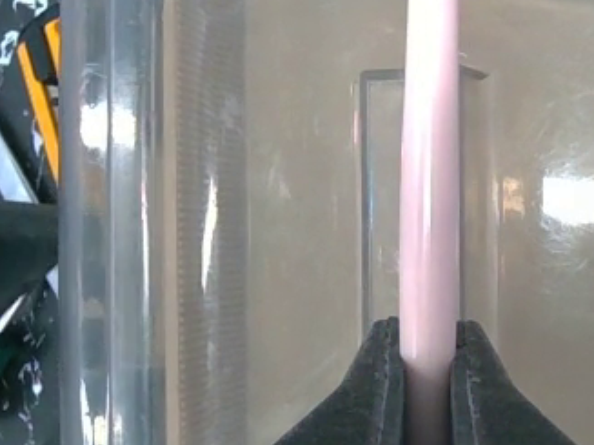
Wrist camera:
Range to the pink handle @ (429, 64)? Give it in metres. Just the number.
0.085
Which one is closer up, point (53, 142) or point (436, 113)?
point (436, 113)
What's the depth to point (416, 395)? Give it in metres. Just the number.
0.111
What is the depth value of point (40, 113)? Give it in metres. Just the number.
0.473
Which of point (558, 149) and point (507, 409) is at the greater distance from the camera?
point (558, 149)
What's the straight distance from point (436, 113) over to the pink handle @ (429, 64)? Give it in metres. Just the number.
0.006
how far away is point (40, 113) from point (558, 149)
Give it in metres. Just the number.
0.349
